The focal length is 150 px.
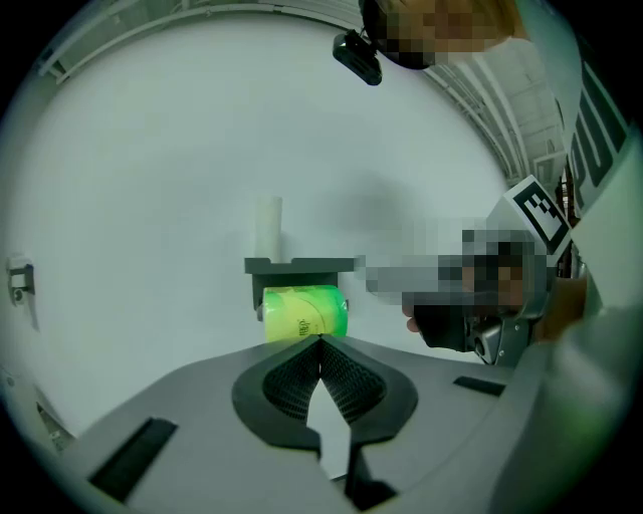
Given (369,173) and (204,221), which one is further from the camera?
(369,173)

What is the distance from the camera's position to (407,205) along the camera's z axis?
1.248ft

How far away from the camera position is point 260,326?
0.261 metres

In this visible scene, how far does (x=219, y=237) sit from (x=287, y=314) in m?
0.192

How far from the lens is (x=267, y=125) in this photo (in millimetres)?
262

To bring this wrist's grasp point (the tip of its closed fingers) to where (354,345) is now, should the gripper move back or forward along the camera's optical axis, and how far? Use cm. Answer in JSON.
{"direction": "back", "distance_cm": 2.5}

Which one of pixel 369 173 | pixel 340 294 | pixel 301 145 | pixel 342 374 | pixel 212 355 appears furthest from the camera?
pixel 369 173

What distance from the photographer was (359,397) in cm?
6.2

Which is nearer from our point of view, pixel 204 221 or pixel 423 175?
pixel 204 221

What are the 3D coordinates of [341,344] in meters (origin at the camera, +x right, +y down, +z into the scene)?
(0.012, 0.054, 0.086)

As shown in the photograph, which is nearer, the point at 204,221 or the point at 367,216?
the point at 204,221

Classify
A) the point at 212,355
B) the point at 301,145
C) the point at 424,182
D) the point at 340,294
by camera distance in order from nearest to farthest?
the point at 340,294 < the point at 212,355 < the point at 301,145 < the point at 424,182

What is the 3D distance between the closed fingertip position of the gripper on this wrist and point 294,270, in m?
0.098

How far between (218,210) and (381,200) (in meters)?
0.357

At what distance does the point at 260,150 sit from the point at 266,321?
1.035 feet

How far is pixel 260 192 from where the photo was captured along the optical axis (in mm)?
263

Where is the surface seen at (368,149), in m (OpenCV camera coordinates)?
(0.124, -0.289, 0.342)

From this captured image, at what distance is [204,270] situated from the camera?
0.231 metres

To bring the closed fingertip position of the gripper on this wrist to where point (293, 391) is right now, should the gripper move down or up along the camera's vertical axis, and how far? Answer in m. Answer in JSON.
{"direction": "down", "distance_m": 0.024}

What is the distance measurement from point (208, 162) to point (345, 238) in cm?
32.0

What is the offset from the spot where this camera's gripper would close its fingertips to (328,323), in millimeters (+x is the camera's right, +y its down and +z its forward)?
(0, 26, 64)

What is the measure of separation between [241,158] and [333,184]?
0.196 meters

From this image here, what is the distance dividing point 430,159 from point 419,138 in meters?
0.092

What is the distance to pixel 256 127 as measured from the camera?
10.02 inches

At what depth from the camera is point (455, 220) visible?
1.564 feet

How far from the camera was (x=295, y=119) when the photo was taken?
0.923 feet

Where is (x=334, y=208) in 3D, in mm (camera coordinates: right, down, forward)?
(27, -105, 309)
